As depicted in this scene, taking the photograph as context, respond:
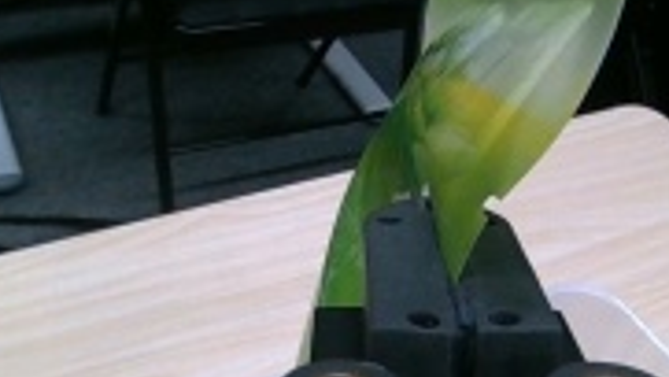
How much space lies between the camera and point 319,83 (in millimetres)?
1794

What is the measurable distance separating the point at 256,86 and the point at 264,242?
50.79 inches

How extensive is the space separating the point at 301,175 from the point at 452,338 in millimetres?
1461

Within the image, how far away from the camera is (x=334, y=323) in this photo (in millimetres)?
94

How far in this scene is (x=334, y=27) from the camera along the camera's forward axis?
1217 mm

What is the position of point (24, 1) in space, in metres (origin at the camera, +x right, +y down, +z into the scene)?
(-0.715, -0.427, 1.939)

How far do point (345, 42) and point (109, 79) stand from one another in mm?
540

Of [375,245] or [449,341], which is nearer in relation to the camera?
[449,341]

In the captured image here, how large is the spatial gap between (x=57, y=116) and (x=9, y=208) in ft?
0.907

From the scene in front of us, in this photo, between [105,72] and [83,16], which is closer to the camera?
[105,72]

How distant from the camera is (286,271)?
46.9 centimetres

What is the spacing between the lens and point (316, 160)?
1580mm

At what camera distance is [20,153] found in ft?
5.007

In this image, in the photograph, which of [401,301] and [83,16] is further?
[83,16]

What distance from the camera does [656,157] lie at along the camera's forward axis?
1.972 feet

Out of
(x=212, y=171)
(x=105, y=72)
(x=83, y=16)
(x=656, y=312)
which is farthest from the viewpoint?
(x=83, y=16)

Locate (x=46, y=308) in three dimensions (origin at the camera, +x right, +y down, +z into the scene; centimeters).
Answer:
(-15.3, 6.4, 42.9)

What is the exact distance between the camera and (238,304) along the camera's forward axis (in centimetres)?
44.5

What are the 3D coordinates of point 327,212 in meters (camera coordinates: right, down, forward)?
(-0.004, 0.016, 0.513)

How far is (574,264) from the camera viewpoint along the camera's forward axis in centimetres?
49.7

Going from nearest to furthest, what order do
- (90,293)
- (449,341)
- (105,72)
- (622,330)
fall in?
(449,341) < (622,330) < (90,293) < (105,72)

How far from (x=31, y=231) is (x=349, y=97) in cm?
69.5

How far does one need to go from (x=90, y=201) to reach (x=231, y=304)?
3.521ft
